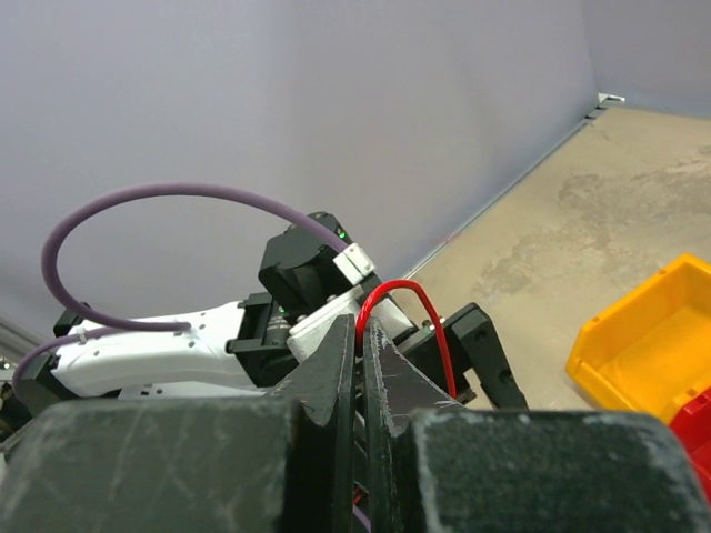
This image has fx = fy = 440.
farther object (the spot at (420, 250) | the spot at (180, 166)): The spot at (420, 250)
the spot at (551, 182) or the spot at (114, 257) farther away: The spot at (551, 182)
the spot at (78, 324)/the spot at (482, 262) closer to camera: The spot at (78, 324)
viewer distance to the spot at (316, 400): 3.1 inches
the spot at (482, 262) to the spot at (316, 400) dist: 27.0 inches
